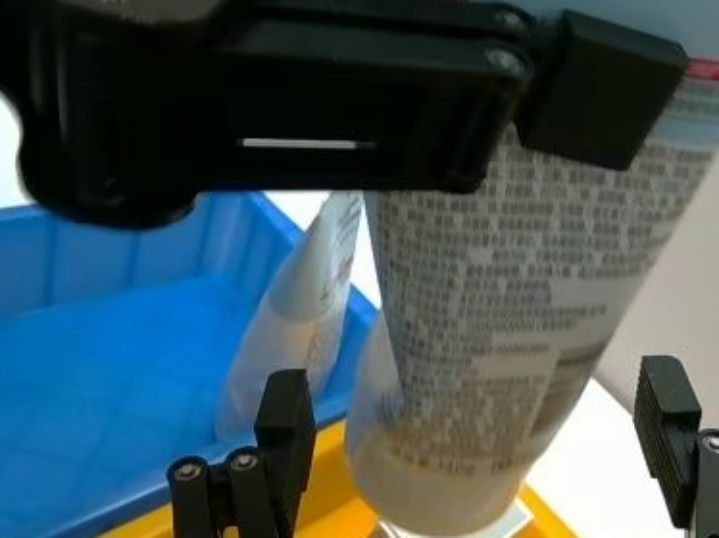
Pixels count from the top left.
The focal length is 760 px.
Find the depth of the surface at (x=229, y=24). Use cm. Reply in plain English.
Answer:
The depth of the surface at (x=229, y=24) is 7.0 centimetres.
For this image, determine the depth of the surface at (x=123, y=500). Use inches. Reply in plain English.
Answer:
From the lens, the surface at (x=123, y=500) is about 10.9 inches away.
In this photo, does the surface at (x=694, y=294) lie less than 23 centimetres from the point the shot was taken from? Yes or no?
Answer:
no
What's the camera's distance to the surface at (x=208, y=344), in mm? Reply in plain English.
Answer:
Seen from the camera, the surface at (x=208, y=344) lies at a depth of 440 millimetres.
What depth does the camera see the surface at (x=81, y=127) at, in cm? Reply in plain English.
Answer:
From the viewpoint of this photo, the surface at (x=81, y=127) is 7.0 centimetres away.
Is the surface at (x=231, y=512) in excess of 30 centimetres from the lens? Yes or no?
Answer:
no
